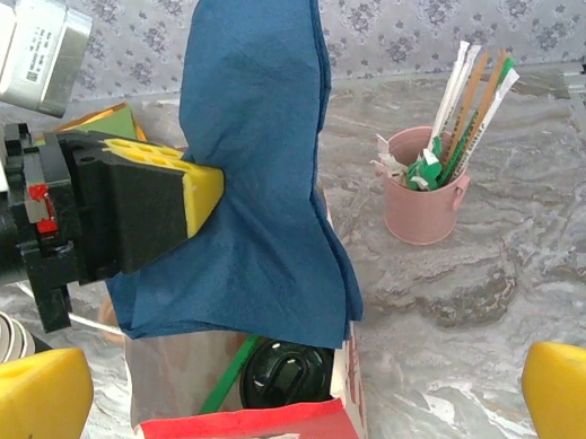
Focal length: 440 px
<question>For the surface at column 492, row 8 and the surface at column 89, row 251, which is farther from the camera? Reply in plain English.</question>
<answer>The surface at column 492, row 8, it's more distant.</answer>
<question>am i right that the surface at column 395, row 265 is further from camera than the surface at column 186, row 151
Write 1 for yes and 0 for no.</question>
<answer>1</answer>
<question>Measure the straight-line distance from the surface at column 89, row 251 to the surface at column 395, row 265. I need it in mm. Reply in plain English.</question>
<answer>Looks like 404 mm.</answer>
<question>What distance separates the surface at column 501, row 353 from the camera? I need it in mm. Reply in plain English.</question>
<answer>It's about 464 mm away.</answer>
